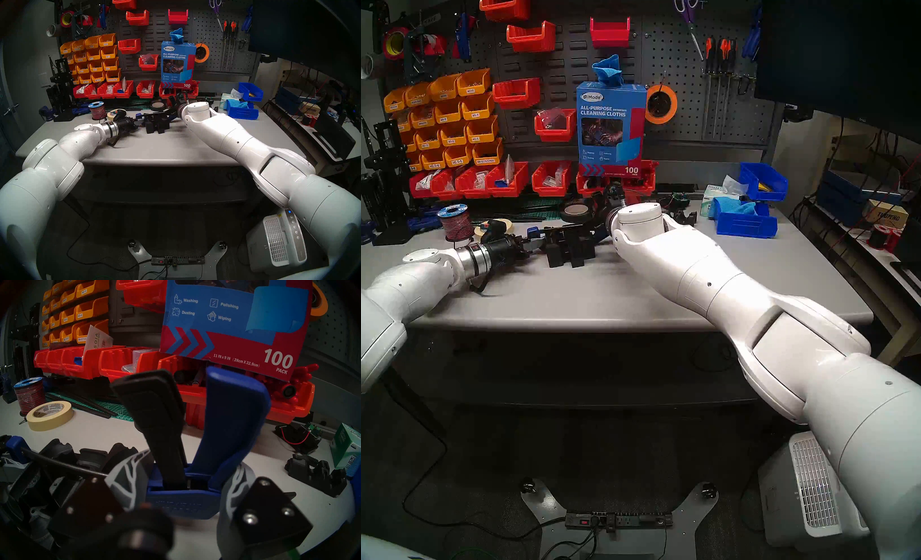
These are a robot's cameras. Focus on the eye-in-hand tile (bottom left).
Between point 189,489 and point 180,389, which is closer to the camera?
point 189,489

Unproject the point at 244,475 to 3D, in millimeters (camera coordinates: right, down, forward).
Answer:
(44, 38, 86)

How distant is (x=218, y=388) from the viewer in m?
0.061

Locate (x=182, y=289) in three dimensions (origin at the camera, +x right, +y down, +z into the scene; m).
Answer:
(0.006, -0.156, 0.143)

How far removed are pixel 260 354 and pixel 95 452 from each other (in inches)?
9.18

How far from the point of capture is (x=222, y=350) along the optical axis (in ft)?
0.543

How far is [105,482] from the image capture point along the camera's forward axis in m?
0.069

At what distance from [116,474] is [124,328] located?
1.579 ft

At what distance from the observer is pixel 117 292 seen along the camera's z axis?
1.164 feet

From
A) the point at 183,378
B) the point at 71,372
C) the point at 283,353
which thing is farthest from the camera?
the point at 71,372

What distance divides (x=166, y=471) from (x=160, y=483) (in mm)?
21

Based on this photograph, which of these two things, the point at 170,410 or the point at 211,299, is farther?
the point at 211,299

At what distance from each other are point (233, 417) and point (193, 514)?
100 mm

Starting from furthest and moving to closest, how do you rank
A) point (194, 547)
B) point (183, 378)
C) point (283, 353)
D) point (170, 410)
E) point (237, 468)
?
point (183, 378)
point (283, 353)
point (194, 547)
point (237, 468)
point (170, 410)

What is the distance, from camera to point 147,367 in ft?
0.865

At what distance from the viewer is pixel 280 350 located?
14.3cm

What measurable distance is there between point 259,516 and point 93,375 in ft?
1.320

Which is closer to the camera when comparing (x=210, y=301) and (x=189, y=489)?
(x=189, y=489)

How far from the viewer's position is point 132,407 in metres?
0.063

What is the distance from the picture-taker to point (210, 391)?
63 mm

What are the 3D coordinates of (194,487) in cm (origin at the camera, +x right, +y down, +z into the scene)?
(1.3, 5.4, 10.4)

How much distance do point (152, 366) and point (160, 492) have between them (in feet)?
0.803

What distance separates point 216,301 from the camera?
139 mm
